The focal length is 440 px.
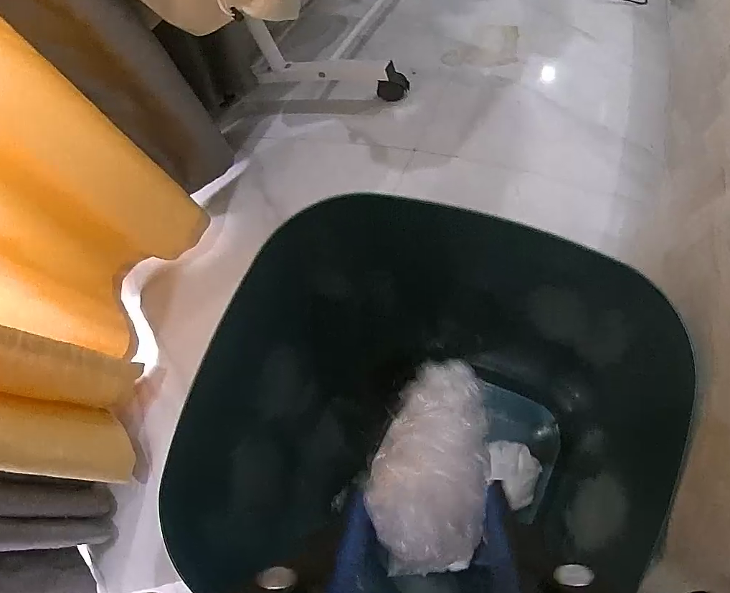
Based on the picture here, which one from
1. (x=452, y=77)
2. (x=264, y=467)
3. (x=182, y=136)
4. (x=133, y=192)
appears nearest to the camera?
(x=264, y=467)

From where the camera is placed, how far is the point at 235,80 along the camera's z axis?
67.8 cm

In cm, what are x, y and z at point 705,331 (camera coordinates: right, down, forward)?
(14.4, 0.9, 14.8)

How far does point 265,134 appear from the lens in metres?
0.695

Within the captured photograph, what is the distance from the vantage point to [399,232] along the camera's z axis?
0.231 meters

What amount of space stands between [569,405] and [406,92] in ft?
1.728

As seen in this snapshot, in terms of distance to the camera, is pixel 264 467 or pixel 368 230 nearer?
pixel 368 230

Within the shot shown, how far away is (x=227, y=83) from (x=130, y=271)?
13.91 inches

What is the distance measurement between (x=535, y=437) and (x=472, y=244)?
266 mm

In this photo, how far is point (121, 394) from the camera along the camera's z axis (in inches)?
20.88

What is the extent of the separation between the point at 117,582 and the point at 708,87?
0.901m

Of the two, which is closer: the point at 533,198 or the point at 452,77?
the point at 533,198

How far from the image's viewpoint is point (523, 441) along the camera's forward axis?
395mm

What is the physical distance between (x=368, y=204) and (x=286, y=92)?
620 millimetres

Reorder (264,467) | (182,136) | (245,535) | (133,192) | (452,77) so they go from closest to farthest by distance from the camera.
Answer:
(245,535) < (264,467) < (133,192) < (182,136) < (452,77)

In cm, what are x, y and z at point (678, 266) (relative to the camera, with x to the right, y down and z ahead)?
(17.4, -2.5, 20.3)

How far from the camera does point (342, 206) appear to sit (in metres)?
0.224

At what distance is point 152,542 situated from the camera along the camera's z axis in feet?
1.625

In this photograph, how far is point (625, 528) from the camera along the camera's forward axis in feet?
0.508

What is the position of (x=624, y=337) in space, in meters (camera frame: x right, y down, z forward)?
(0.128, 0.016, 0.191)

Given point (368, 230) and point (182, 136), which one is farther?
point (182, 136)

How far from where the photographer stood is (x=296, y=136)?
67.0cm

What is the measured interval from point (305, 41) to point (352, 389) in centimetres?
72.4
